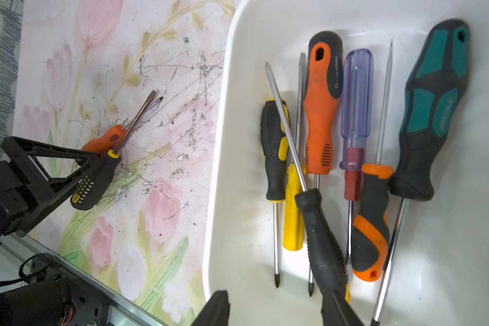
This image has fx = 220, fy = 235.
How far would the fingers have to move in a straight line to touch the storage box at (467,273), in centimetres? Answer in a sentence. From the end effector fingertips to the storage box at (467,273) it is 10.9 cm.
